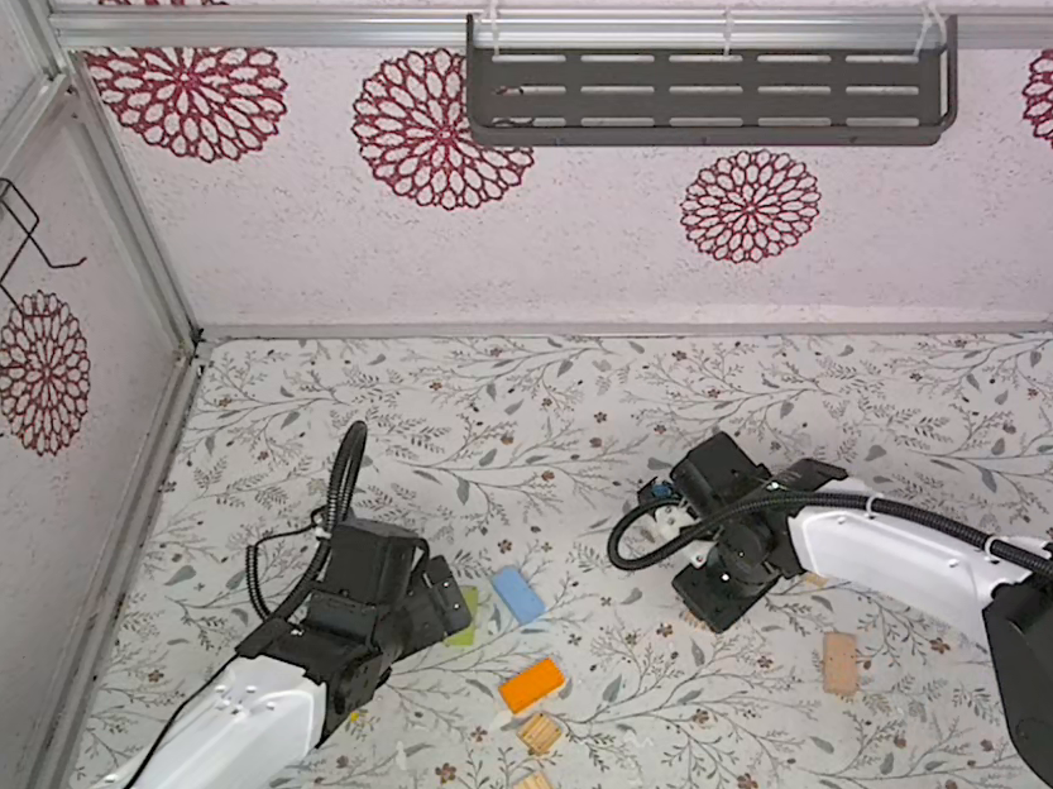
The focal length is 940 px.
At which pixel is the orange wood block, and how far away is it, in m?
(521, 691), 0.922 m
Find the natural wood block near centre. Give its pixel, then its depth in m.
(540, 733), 0.884 m
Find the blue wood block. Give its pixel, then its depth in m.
(522, 598), 0.983 m
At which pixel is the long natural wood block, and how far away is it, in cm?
(839, 648), 94.8 cm
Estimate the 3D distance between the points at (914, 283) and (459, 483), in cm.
65.6
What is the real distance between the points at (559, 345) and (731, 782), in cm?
58.8
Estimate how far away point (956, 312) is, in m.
1.274
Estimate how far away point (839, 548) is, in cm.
64.5
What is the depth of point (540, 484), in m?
1.085
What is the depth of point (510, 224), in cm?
115.9
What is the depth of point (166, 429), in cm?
119.2
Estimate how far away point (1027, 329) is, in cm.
125.8
